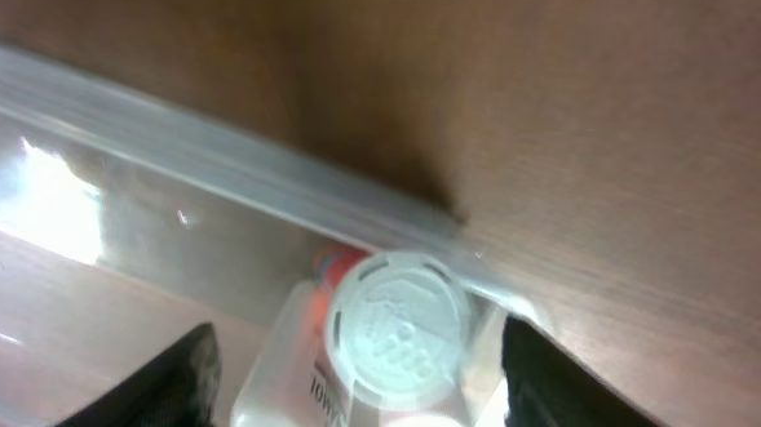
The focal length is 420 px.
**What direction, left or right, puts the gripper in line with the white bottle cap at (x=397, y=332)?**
Right

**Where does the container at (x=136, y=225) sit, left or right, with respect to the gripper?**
Left

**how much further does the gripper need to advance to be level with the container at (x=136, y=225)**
Approx. 15.1 cm

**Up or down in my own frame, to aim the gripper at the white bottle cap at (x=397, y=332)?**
Down

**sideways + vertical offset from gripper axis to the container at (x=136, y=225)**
Left by 12.8 cm, down by 5.2 cm

